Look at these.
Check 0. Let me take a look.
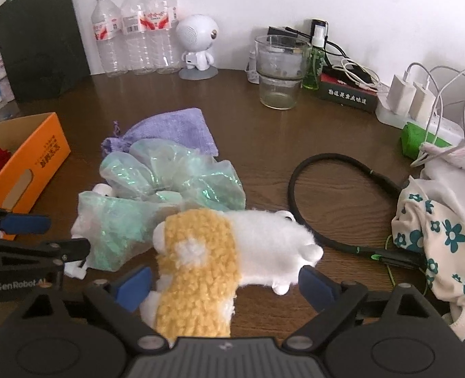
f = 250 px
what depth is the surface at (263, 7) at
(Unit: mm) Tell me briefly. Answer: Around 401 mm.
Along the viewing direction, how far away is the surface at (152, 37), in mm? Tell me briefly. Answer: Maybe 443 mm.
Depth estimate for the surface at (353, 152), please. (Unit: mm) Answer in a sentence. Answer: It's roughly 314 mm from the lens.
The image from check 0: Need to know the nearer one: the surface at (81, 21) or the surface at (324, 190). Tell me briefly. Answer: The surface at (324, 190), it seems.
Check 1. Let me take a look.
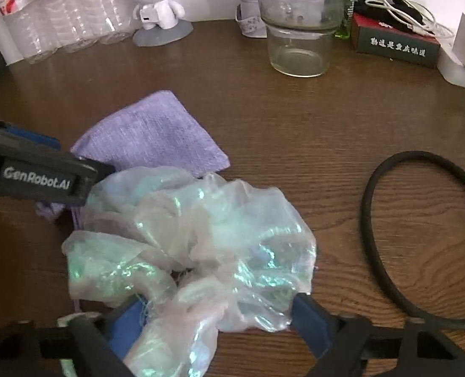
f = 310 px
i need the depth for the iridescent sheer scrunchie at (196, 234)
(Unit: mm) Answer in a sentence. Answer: That's 137 mm.
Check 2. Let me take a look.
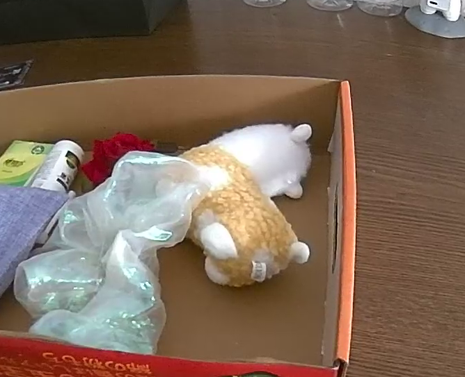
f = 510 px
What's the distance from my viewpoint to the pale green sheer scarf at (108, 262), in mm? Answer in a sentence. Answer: It's 289 mm away.
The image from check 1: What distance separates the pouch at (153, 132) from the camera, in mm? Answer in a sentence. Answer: The camera is 206 mm from the pouch at (153, 132).
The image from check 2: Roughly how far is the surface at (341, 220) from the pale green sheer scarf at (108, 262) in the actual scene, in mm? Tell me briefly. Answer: About 132 mm.
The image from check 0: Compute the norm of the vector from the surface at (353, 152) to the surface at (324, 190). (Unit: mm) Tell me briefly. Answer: Roughly 96 mm in a straight line.
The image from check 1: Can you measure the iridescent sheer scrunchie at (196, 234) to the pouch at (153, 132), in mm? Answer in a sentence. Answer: It's about 97 mm.
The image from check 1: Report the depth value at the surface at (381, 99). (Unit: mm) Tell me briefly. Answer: Maybe 269 mm.
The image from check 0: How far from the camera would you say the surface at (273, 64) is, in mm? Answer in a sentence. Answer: It's roughly 327 mm from the lens.
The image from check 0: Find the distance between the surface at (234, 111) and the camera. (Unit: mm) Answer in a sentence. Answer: It's roughly 378 mm from the lens.
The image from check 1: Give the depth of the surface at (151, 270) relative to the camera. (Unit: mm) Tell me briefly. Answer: About 134 mm.
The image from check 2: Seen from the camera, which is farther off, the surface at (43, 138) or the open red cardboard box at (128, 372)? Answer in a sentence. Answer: The surface at (43, 138) is more distant.
